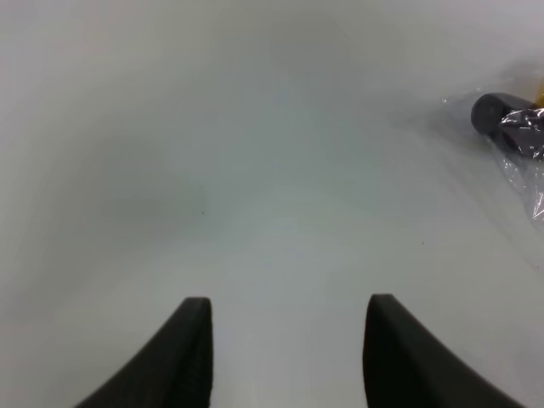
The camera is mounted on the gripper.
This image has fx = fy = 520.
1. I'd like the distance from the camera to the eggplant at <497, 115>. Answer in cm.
That's 45.3 cm.
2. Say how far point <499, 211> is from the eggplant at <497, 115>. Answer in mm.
95 mm or so.
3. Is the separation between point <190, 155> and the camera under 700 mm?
yep
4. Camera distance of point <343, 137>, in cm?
The depth is 45.3 cm.
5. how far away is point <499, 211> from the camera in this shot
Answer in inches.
Its depth is about 16.1 in.
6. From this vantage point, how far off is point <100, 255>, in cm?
37.5 cm.
